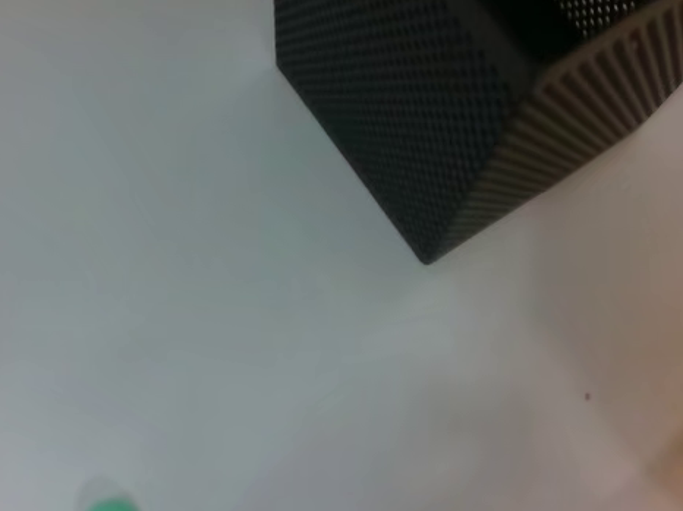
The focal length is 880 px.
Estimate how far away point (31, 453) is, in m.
0.22
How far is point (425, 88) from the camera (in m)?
0.16
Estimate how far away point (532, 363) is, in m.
0.22
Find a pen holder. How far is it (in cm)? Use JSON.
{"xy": [481, 53], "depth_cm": 13.4}
